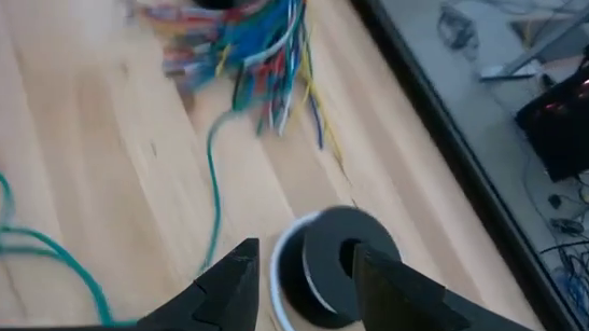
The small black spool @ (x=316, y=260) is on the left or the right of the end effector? Right
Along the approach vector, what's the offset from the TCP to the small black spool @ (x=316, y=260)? 68mm
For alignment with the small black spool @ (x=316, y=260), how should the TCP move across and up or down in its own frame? 11mm to the right, then 43mm down
